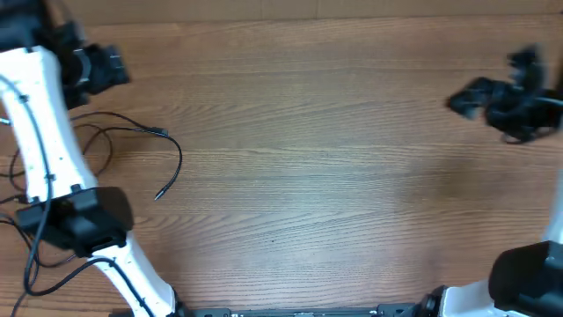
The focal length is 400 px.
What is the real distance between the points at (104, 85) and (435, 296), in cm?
66.6
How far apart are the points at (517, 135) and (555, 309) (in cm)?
30.8
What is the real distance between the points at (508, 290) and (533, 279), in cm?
4.0
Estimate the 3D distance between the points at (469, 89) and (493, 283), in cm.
30.9
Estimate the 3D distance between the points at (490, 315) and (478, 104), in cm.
31.2
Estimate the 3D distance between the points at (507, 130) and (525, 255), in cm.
27.1
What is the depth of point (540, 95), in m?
0.58
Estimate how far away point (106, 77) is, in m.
0.64
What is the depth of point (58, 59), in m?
0.55
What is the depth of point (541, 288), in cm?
42.5
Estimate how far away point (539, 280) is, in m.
0.42
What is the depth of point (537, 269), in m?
0.41
